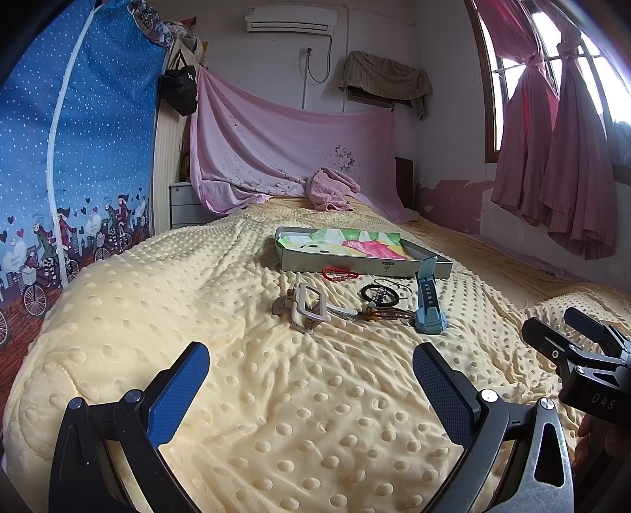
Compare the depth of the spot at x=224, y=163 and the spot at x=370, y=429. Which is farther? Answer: Depth comparison of the spot at x=224, y=163 and the spot at x=370, y=429: the farther is the spot at x=224, y=163.
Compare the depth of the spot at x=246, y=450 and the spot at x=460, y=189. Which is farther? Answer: Depth comparison of the spot at x=246, y=450 and the spot at x=460, y=189: the farther is the spot at x=460, y=189.
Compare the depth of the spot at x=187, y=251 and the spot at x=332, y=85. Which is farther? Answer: Depth comparison of the spot at x=187, y=251 and the spot at x=332, y=85: the farther is the spot at x=332, y=85.
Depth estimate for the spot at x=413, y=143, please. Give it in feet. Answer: In camera coordinates, the spot at x=413, y=143 has a depth of 6.0 ft.
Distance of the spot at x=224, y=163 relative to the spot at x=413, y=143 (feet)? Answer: The actual distance between the spot at x=413, y=143 and the spot at x=224, y=163 is close to 5.3 ft.
